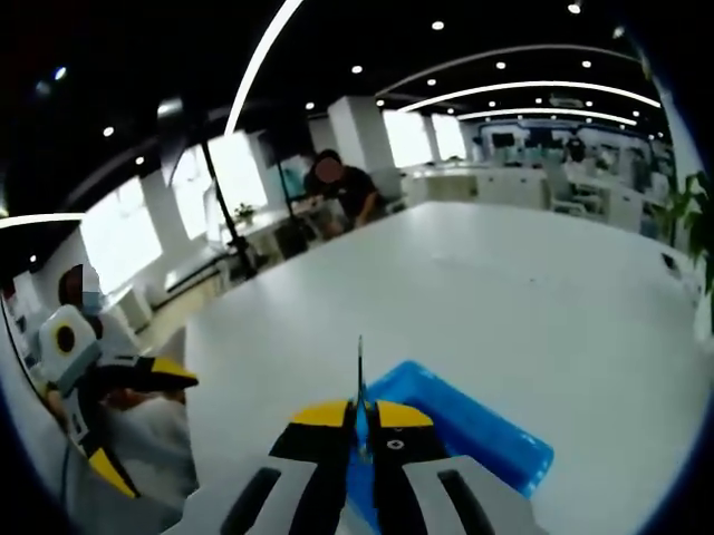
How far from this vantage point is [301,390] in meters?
0.280

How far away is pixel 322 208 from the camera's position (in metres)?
2.180

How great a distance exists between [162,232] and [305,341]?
4159mm

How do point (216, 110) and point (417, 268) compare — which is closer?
point (417, 268)

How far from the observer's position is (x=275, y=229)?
1.955m

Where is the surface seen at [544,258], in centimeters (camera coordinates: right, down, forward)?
(41.2, -6.0, 40.4)

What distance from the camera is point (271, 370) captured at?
0.326m

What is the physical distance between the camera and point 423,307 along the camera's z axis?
0.382m

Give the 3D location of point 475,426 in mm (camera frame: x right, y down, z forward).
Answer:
(101, 124, 161)

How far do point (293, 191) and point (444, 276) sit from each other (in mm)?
1683

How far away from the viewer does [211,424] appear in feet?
0.785

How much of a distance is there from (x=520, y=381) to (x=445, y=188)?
319.0cm

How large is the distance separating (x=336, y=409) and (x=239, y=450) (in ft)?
0.743

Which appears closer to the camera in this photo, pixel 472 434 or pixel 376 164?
pixel 472 434

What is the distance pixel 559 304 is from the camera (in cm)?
27.8

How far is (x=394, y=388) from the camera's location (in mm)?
213

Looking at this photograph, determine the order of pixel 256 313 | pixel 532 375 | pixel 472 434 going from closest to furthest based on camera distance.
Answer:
pixel 472 434 → pixel 532 375 → pixel 256 313

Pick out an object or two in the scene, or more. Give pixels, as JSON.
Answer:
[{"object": "tweezers", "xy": [359, 385]}]
